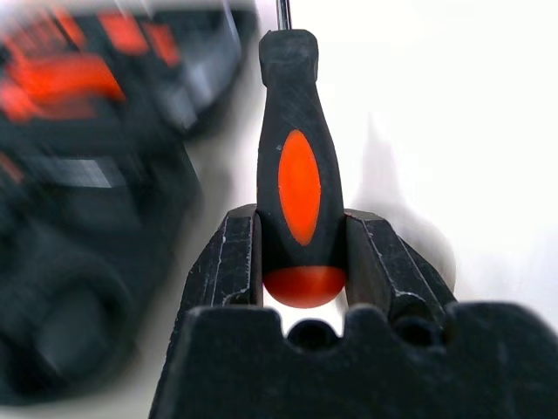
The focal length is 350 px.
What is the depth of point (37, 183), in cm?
19.3
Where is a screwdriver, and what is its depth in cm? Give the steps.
Location: (301, 213)
Edge pixels: (258, 155), (335, 151)
Apparent size = sqrt((335 - 258)**2 + (155 - 151)**2) = 77 px
Physical size ~ 2.1 cm
Depth = focal length * physical size / apparent size = 350 * 2.1 / 77 = 9.5 cm
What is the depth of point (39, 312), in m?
0.16
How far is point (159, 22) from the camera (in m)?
0.24
